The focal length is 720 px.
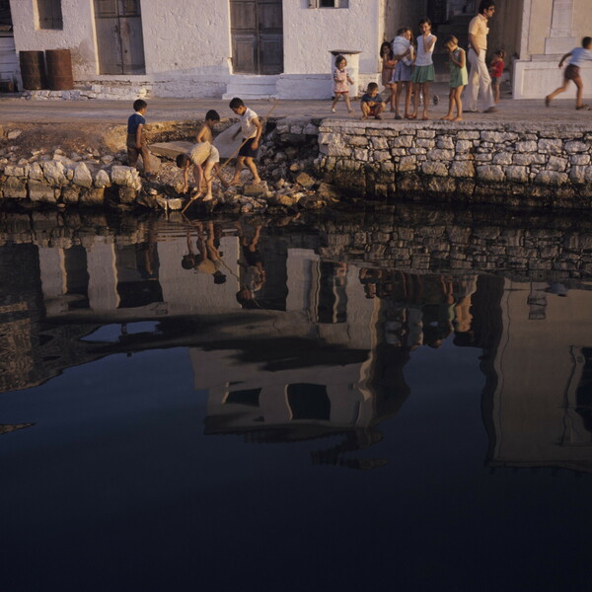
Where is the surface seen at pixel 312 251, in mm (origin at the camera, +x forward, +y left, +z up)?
(8258, -187, 515)

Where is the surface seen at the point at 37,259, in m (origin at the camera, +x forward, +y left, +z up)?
(7.89, 2.84, 0.39)

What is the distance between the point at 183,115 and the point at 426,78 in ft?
14.1

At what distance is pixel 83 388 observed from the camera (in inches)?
189

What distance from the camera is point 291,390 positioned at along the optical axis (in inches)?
186

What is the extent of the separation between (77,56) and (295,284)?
41.2 feet

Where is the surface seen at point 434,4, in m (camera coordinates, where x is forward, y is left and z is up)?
(22.62, -4.36, 9.16)

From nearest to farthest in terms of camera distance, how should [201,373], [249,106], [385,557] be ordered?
[385,557] → [201,373] → [249,106]

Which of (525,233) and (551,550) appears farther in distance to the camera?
(525,233)

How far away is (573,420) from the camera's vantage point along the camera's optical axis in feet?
14.2

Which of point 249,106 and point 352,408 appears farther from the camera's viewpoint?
point 249,106

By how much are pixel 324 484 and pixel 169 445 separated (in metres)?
0.95

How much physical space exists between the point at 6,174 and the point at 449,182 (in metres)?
6.44

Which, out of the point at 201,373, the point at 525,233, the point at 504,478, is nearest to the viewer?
the point at 504,478

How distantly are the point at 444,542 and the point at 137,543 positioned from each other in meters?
1.42

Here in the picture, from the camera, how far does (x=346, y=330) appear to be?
5793 mm

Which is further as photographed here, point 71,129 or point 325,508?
point 71,129

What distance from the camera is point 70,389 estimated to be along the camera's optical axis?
4773 mm

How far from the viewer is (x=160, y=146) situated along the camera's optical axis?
11195 millimetres

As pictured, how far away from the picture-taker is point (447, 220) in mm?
9508

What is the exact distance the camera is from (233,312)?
6.20m

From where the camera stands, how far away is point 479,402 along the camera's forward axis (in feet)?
14.9

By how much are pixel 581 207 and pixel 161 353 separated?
689 cm
